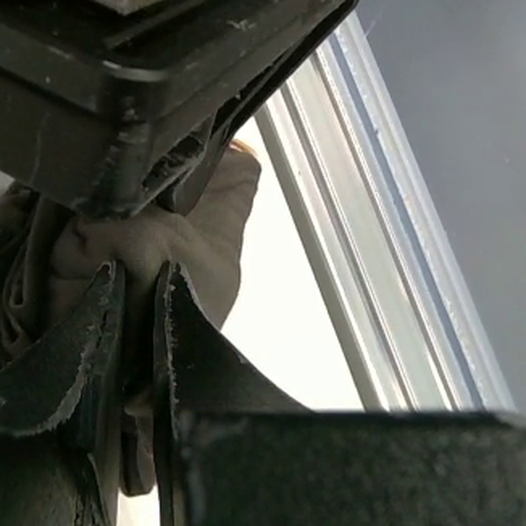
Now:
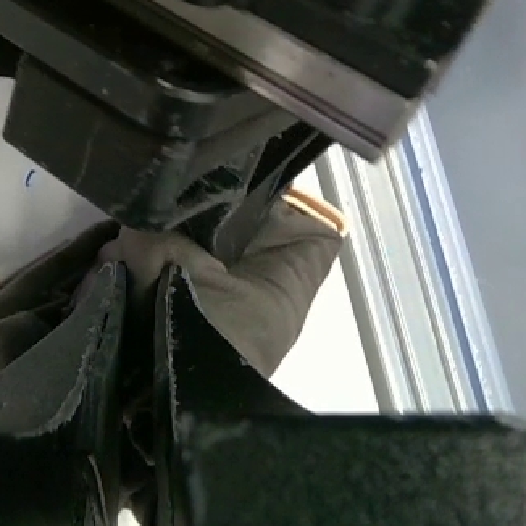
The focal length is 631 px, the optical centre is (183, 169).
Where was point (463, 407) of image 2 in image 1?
[440, 358]
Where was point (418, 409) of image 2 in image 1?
[391, 365]
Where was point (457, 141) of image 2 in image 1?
[416, 96]
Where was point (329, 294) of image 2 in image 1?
[288, 264]
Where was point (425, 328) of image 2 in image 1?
[393, 286]
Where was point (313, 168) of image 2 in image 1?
[262, 143]
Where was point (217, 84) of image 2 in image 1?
moved
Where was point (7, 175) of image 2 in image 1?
out of view
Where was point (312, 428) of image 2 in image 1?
on the gripper
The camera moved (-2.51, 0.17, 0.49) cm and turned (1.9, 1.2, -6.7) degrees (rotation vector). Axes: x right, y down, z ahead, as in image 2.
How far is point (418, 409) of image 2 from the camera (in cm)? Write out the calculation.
Same point in image 1: (391, 365)
Lens distortion: small
With the camera's turn undone = (391, 365) rotated by (-1.9, -1.2, 6.7) degrees = (353, 409)
Parallax in x = 353 - 418 = -65 px
Pixels from centre = 353 - 183 = 170 px
Depth = (focal length * move right - pixels from centre * move ahead) / parallax = (631 * (-2.51) - 170 * 0.49) / (-65) = (-1583.81 - 83.3) / (-65) = -1667.11 / (-65) = 25.6 cm
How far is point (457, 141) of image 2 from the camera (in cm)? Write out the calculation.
Same point in image 1: (416, 96)
Lens distortion: small
With the camera's turn undone = (416, 96) rotated by (-1.9, -1.2, 6.7) degrees = (406, 144)
Parallax in x = 406 - 457 = -51 px
Pixels from centre = 406 - 183 = 223 px
Depth = (focal length * move right - pixels from centre * move ahead) / parallax = (631 * (-2.51) - 223 * 0.49) / (-51) = (-1583.81 - 109.27) / (-51) = -1693.08 / (-51) = 33.2 cm
